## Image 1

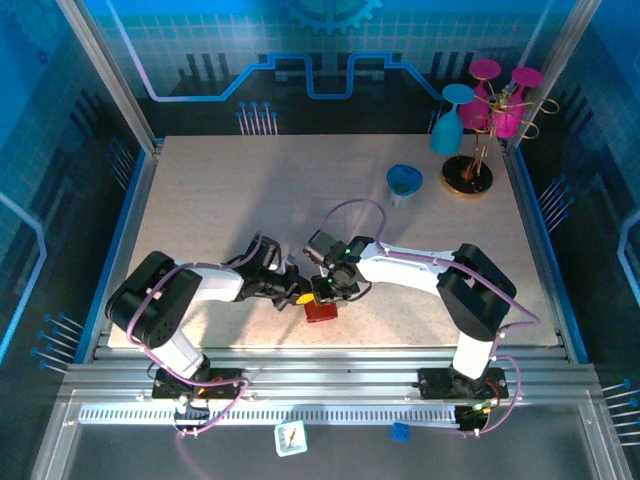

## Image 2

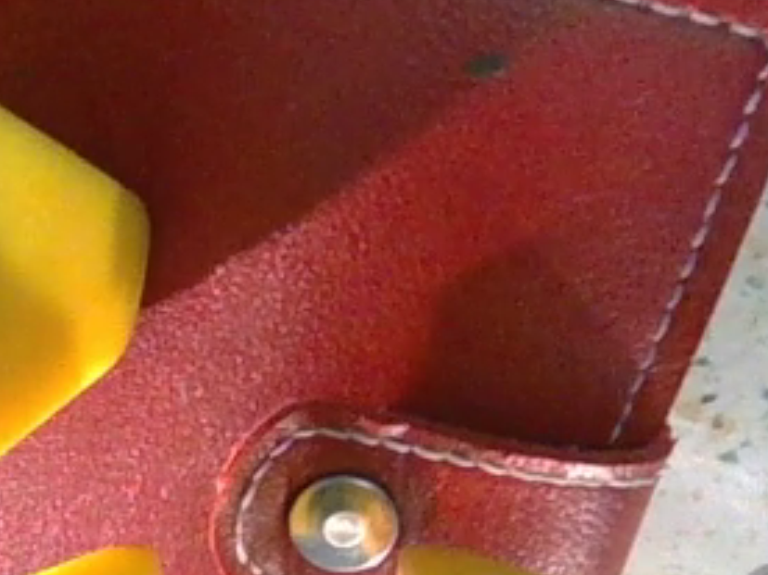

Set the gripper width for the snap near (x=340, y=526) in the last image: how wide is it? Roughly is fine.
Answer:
1 centimetre
